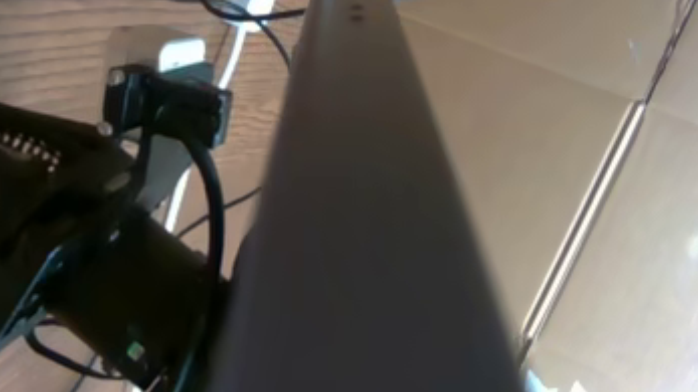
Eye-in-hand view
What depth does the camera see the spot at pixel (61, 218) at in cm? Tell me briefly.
Depth: 23.3 cm.
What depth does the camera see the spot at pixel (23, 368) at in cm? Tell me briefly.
Depth: 45.9 cm.
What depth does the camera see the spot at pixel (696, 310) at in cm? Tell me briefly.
Depth: 97.2 cm.
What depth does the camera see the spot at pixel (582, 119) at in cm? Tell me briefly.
Depth: 95.0 cm.
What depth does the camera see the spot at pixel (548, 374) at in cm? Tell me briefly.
Depth: 103.4 cm.
